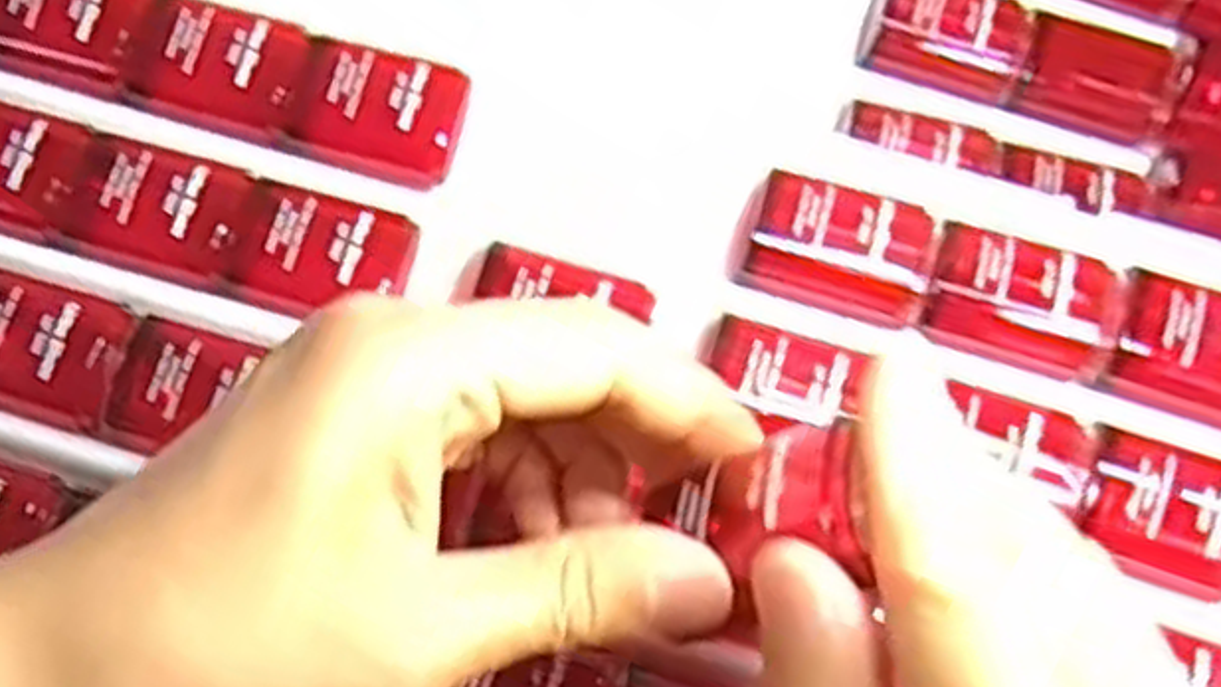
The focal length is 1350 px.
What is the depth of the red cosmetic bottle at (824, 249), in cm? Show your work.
Endpoints: (745, 223), (931, 274)
True span ≈ 4.5 cm
Apparent span = sqrt((931 - 745)^2 + (274 - 223)^2) = 193 px
Depth = focal length * true span / apparent span = 1350 * 4.5 / 193 = 31.5 cm
